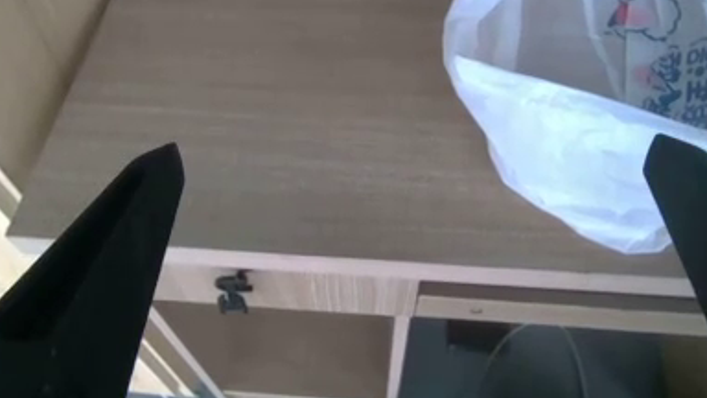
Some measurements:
Check whether the distance from the camera to the shopping bag at column 632, row 83 is below 40 inches.
A. No
B. Yes

B

In terms of distance from the camera, does point column 26, row 373 exceed point column 614, row 96?
A. No
B. Yes

A

Give the depth of point column 680, row 354 relative to the camera.
A. 13 inches
B. 42 inches
C. 24 inches

B

I want the one farther from the camera, point column 247, row 352 or point column 240, row 218.
A. point column 240, row 218
B. point column 247, row 352

B

